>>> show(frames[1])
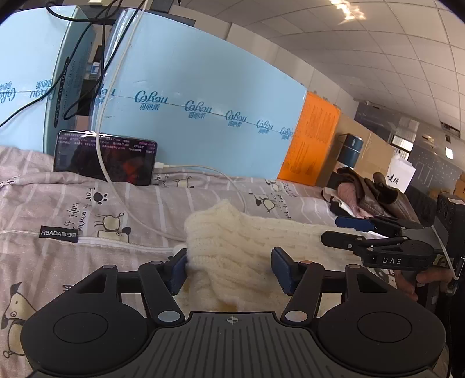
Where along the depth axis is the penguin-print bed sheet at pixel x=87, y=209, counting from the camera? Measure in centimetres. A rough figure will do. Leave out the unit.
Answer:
21
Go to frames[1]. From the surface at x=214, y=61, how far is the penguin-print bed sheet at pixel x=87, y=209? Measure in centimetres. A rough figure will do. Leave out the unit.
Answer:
30
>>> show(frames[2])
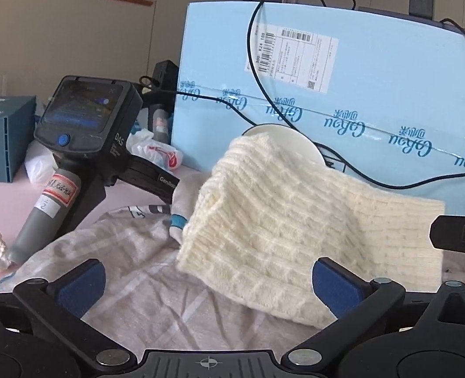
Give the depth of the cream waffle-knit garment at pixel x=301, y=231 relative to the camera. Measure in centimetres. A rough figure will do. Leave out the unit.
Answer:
25
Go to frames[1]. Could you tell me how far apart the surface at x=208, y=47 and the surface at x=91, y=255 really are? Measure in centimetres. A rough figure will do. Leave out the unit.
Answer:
34
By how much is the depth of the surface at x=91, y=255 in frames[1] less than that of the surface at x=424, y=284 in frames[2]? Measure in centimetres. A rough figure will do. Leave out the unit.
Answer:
8
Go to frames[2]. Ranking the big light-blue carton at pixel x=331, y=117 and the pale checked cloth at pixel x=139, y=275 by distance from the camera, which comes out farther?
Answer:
big light-blue carton
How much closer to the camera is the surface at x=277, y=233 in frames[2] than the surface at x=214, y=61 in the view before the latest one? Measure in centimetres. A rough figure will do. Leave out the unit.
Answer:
6
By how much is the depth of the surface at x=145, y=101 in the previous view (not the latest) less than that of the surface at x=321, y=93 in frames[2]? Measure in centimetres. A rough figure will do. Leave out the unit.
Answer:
11
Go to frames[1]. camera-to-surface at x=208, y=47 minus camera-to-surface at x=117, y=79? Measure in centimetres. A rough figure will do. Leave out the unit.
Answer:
5
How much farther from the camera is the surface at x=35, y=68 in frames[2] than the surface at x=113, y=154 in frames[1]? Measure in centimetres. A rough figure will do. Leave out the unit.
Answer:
115
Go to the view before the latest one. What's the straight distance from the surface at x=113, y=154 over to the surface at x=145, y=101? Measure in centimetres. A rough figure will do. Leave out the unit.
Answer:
9
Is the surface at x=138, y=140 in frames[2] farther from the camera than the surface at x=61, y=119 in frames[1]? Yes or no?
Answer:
Yes
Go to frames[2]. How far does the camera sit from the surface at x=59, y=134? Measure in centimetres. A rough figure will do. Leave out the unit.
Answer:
25
